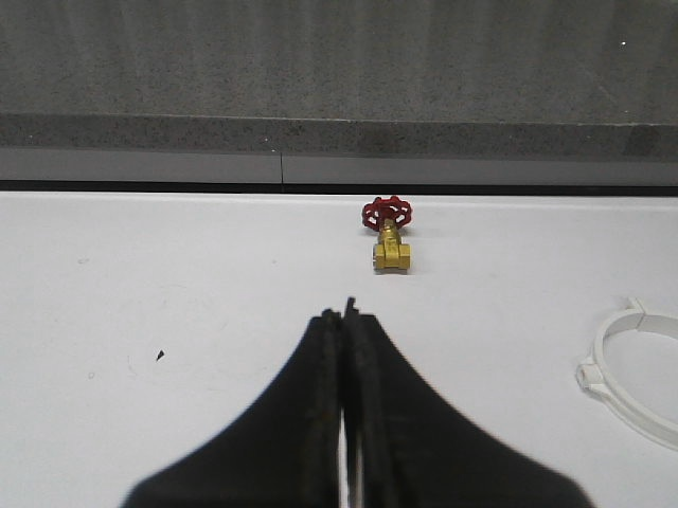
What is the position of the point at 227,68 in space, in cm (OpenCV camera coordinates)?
(-13.8, -19.9, 63.9)

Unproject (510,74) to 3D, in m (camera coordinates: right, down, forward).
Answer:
(0.210, -0.192, 0.644)

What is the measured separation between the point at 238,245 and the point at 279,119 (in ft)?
0.448

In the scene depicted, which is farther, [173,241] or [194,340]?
[173,241]

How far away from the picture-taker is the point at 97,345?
0.427m

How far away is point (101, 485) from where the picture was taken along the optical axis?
1.117 ft

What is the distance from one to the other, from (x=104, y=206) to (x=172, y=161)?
0.292 ft

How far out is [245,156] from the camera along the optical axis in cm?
57.5

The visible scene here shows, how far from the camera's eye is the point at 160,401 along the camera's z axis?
1.276 feet

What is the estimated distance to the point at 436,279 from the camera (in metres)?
0.496

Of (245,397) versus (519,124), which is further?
(519,124)

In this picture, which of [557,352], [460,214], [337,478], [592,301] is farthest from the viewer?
[460,214]

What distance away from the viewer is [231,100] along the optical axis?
1.869 ft

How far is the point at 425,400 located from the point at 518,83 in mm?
609

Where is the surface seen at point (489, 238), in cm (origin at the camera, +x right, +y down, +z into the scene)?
(15.7, 0.9, 54.6)

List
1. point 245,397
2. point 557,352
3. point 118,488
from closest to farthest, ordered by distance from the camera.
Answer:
1. point 118,488
2. point 245,397
3. point 557,352

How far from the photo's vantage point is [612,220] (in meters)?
0.574

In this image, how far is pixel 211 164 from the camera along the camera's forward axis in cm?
58.2

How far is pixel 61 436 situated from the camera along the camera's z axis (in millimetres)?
366

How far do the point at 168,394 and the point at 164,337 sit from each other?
5.7 cm

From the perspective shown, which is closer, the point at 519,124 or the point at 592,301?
the point at 592,301

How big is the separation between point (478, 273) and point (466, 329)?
0.245 feet

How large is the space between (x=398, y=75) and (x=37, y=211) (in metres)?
0.437
